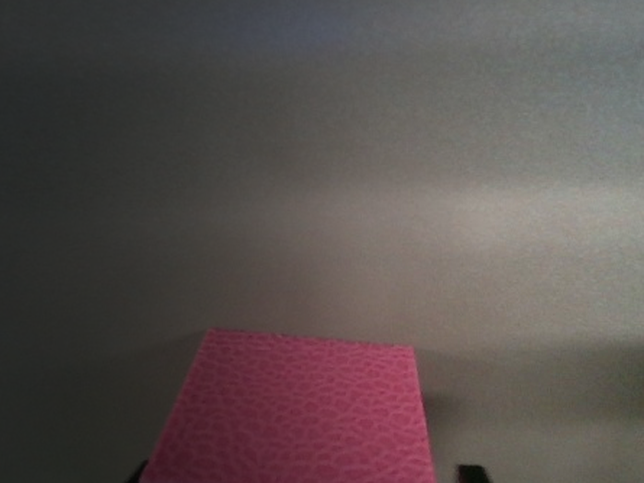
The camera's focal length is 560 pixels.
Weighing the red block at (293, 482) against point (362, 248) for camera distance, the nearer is the red block at (293, 482).
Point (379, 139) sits 13.9 cm from the camera.
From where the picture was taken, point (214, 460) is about 11.4 cm away.
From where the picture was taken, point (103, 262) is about 15.5 cm away.
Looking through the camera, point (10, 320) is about 16.4 cm away.
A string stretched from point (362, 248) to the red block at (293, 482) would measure 6.4 cm.
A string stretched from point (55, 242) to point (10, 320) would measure 3.1 cm.
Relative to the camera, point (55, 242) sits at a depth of 15.4 cm.
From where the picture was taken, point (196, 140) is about 14.2 cm away.
